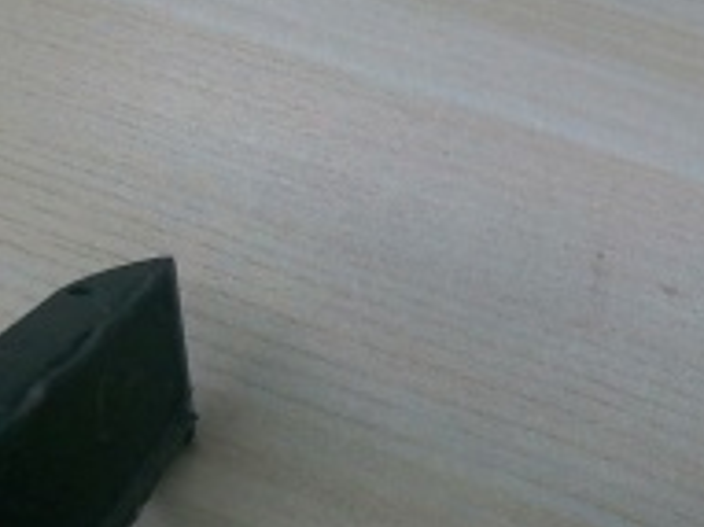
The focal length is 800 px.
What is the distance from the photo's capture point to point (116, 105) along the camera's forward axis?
5.04 inches

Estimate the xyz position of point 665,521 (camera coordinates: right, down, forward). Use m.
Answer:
(0.037, 0.030, 0.090)

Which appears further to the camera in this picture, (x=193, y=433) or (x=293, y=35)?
(x=293, y=35)

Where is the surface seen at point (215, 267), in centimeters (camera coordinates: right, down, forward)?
(-1.8, 0.0, 11.3)

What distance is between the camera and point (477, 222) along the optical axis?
0.364ft

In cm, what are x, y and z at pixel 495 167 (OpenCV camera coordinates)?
(2.1, -1.4, 11.5)

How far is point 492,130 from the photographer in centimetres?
11.8

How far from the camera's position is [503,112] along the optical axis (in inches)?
4.67

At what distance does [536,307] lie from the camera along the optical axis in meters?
0.10

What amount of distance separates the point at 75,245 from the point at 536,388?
0.07 m

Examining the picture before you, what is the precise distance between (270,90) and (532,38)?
0.138 ft

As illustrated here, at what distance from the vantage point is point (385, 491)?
0.10 metres

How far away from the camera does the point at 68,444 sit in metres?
0.07

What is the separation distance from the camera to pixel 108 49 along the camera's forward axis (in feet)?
0.44

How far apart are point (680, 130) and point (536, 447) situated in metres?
0.05

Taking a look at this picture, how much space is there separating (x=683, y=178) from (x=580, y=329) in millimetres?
29

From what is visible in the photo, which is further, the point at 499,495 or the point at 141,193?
the point at 141,193

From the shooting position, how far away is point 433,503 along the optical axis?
0.10 meters

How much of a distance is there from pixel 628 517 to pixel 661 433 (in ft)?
0.04

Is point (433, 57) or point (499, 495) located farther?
point (433, 57)

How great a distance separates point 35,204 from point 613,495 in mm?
88
